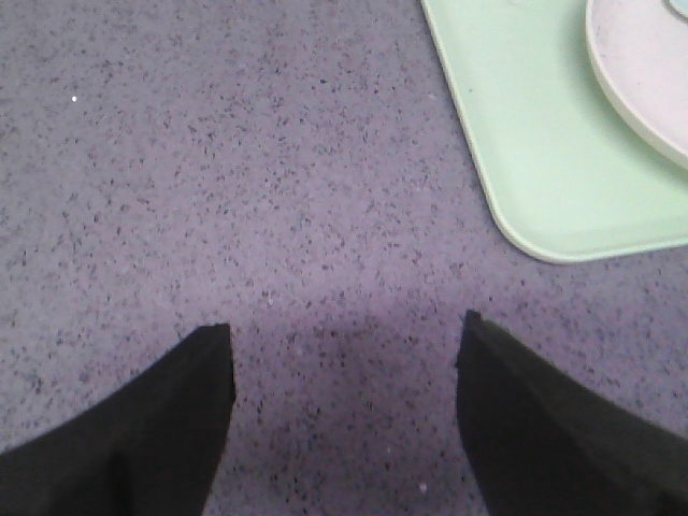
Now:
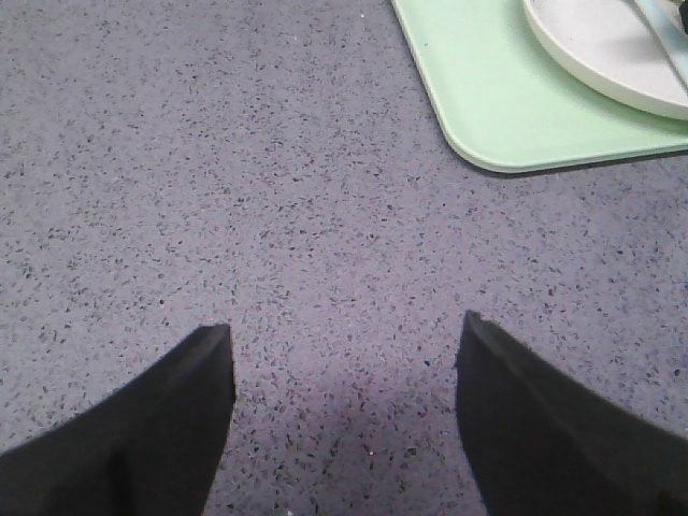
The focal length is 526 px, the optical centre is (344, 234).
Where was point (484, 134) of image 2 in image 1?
[536, 210]
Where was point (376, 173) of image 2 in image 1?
[415, 261]
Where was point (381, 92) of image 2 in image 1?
[419, 154]
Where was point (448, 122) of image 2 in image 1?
[497, 200]
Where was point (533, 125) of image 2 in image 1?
[592, 197]
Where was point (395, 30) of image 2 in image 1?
[434, 69]
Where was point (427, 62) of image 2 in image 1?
[472, 119]
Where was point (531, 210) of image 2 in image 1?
[589, 310]
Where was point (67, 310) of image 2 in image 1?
hidden
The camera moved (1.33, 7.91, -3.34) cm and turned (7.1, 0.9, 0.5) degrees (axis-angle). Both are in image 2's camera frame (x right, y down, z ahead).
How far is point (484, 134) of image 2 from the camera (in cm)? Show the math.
Match in image 1: (536, 210)
Lens distortion: small
With the camera's turn undone = (536, 210) rotated by (-7.1, -0.9, -0.5) degrees = (527, 274)
Shift in y = 274 - 134 = 140 px
Pixels from centre = 274 - 234 = 40 px
Depth = (focal length * move down - pixels from centre * move ahead) / shift = (526 * 7.91 - 40 * (-3.34)) / 140 = (4160.66 - (-133.6)) / 140 = 4294.26 / 140 = 30.7 cm
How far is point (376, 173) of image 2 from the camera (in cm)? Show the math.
Match in image 1: (415, 261)
Lens distortion: small
With the camera's turn undone = (415, 261) rotated by (-7.1, -0.9, -0.5) degrees = (408, 326)
Shift in y = 326 - 173 = 153 px
Pixels from centre = 326 - 234 = 92 px
Depth = (focal length * move down - pixels from centre * move ahead) / shift = (526 * 7.91 - 92 * (-3.34)) / 153 = (4160.66 - (-307.28)) / 153 = 4467.94 / 153 = 29.2 cm
